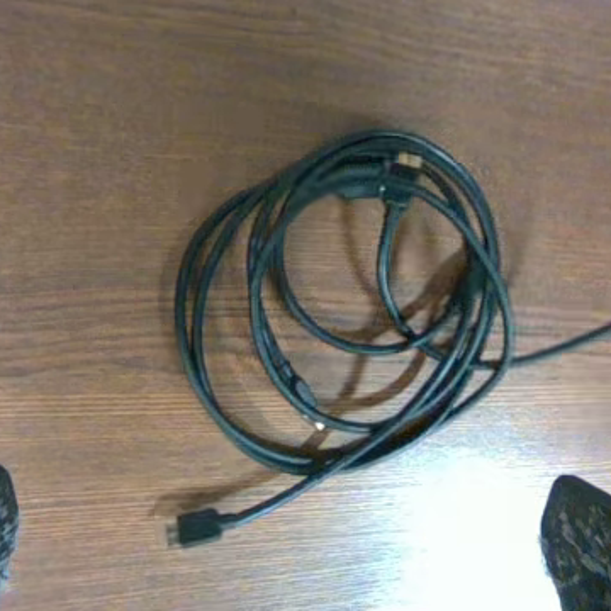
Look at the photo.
<question>How much should the hand move in the plane at right angles to the fingers to point right at the small plug at pixel 192,526, in millimeters? A rough figure will do. Just the number. Use signs: + is right and down.</question>
<answer>(-50, 150)</answer>
<question>If the hand keeps moving straight where it points, how far until the fingertips are level with the small plug at pixel 192,526, in millimeters? A rough figure will do. Just the number.</question>
<answer>130</answer>
